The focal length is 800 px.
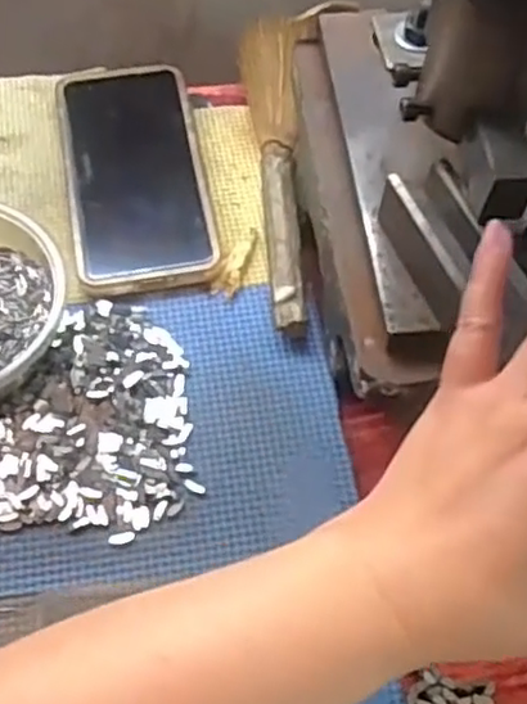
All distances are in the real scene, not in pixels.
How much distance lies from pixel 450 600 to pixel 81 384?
20.8 cm

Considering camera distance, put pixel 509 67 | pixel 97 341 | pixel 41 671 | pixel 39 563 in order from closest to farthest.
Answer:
pixel 41 671 → pixel 509 67 → pixel 39 563 → pixel 97 341

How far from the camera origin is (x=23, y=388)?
1.253 ft

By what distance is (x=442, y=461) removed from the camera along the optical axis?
0.892 ft

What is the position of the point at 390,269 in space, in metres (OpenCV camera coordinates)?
(0.055, -0.035, 0.345)

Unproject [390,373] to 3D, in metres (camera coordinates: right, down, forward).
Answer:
(0.053, 0.009, 0.334)

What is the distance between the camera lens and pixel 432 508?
26.1cm

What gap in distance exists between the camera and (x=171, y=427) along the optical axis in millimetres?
385

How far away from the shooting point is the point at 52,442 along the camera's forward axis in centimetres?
36.9

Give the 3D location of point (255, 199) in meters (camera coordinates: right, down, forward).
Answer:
(-0.005, -0.088, 0.464)

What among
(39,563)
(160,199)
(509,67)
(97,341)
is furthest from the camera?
(160,199)

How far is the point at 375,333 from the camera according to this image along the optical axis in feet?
1.120

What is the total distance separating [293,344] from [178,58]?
1.227 feet

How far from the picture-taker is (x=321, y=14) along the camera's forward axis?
427 millimetres

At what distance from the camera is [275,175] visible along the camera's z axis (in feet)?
1.485

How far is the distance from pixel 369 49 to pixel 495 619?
0.953 ft

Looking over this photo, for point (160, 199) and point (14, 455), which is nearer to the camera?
point (14, 455)

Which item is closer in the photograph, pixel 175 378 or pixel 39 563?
pixel 39 563

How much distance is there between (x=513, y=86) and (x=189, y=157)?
0.208 metres

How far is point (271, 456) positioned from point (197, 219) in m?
0.142

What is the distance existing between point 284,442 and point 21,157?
9.31 inches

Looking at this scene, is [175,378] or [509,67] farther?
[175,378]

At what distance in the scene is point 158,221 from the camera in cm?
44.8
